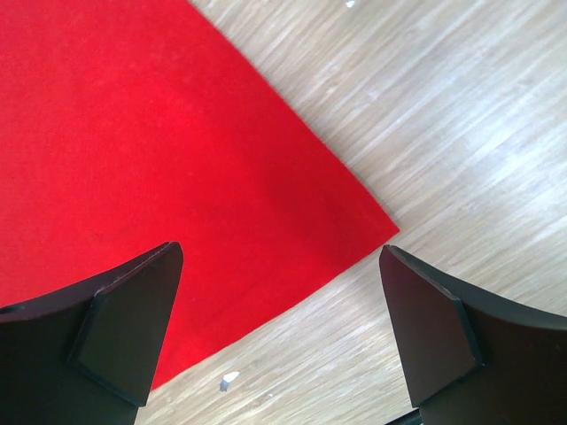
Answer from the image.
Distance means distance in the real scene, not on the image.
point-to-point distance pixel (x=547, y=117)–pixel (x=315, y=384)	0.236 m
pixel (x=315, y=384) range from camera	0.267 m
true distance pixel (x=97, y=206) to pixel (x=431, y=26)	0.279 m
range to pixel (x=431, y=26)	0.199 m
pixel (x=97, y=206) range from camera	0.290 m
estimated depth of pixel (x=170, y=350)	0.297 m
pixel (x=280, y=201)-pixel (x=26, y=108) closer to camera	Pixel (x=280, y=201)
lens-to-pixel (x=547, y=117) distance	0.191 m
